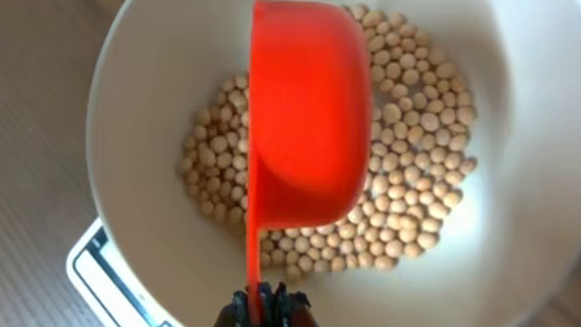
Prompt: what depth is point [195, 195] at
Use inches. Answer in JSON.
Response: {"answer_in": 8.6}

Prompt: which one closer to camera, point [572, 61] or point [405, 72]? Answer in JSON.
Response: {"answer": "point [572, 61]"}

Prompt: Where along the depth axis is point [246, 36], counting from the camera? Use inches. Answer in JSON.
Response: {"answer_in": 8.7}

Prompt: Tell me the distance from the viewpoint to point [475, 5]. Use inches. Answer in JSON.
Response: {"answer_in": 7.4}

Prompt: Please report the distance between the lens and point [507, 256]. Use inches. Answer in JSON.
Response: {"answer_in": 7.2}

